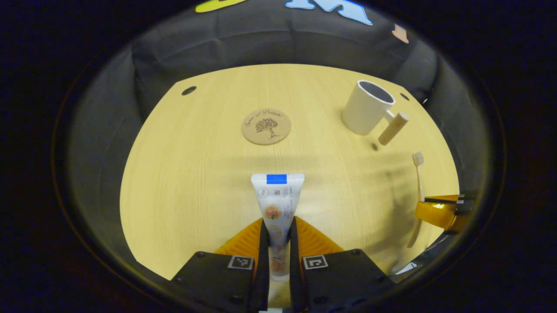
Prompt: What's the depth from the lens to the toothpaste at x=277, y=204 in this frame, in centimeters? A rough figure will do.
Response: roughly 11cm

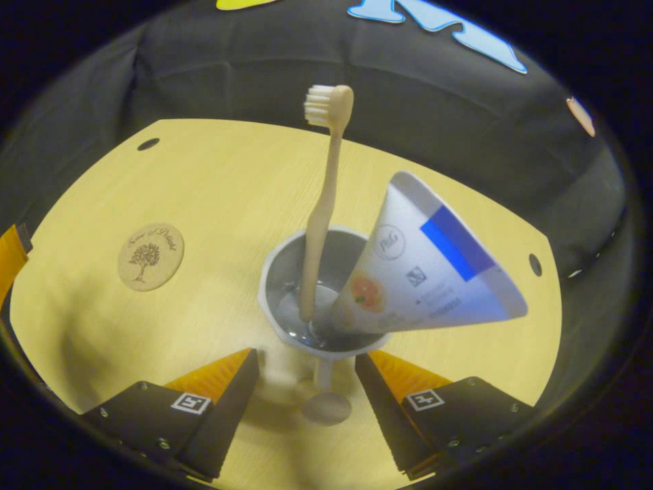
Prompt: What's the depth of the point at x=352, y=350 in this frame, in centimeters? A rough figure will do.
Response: roughly 9cm

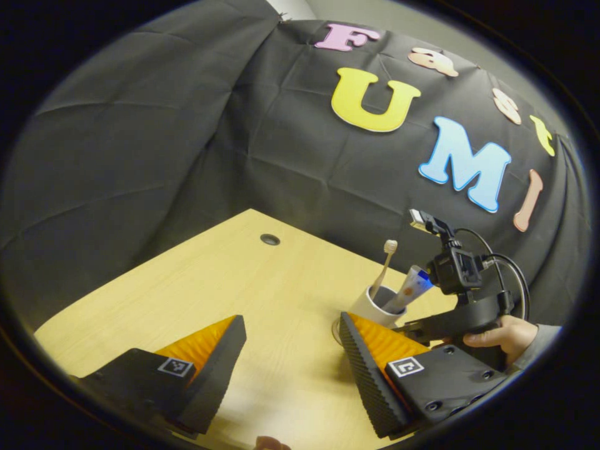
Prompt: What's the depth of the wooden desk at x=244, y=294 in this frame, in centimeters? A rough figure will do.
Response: roughly 35cm

